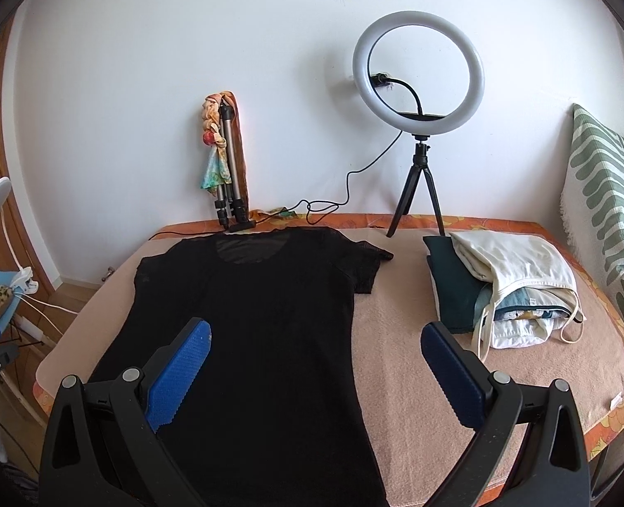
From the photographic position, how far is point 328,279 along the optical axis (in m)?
0.40

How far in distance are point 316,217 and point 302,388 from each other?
44.2cm

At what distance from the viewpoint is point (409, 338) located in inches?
11.80

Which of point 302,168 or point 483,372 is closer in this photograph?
point 483,372

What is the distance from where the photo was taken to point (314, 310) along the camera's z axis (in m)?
0.35

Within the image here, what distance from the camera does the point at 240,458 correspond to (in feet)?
0.58

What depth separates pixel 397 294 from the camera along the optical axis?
14.60 inches

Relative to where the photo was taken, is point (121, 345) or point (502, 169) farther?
point (502, 169)

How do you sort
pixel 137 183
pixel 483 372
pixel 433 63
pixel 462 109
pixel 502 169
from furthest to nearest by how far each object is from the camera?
1. pixel 137 183
2. pixel 502 169
3. pixel 433 63
4. pixel 462 109
5. pixel 483 372

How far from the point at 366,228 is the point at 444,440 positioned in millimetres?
452

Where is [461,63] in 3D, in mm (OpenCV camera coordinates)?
(341, -432, 383)

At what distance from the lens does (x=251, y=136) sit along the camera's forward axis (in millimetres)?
550

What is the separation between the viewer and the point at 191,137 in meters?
0.56

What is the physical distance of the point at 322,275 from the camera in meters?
0.41

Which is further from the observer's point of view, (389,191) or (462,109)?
(389,191)

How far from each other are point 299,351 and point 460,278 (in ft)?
0.80

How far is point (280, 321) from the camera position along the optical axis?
0.34m

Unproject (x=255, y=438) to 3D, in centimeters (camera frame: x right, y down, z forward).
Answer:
(-5.6, 18.2, 19.7)

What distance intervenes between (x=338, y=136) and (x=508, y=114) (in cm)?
46.0

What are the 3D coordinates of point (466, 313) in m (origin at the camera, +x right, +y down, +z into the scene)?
(0.194, 0.077, 0.272)

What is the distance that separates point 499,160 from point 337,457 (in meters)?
0.71

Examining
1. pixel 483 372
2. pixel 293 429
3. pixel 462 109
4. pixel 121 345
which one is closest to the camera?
pixel 483 372

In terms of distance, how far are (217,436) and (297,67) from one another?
64.9 cm
